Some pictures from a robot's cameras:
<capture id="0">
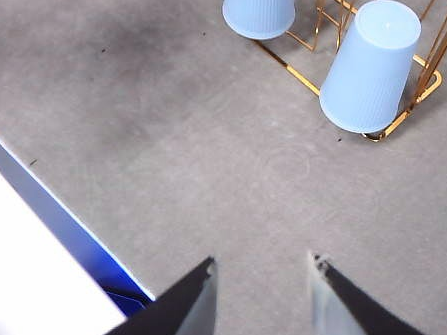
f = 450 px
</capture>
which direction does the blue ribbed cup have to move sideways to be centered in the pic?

Left

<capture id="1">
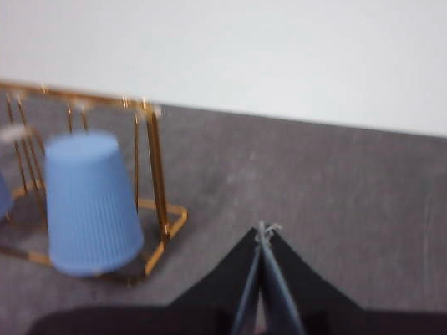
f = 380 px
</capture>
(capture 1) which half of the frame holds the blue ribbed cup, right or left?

Left

